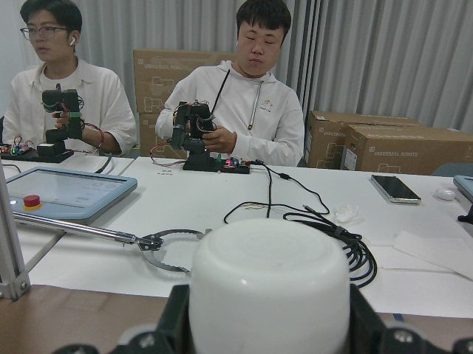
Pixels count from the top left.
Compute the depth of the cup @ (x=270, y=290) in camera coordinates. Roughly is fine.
About 102 mm.
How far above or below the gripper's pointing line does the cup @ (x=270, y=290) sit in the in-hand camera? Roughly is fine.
Up: 30 mm.
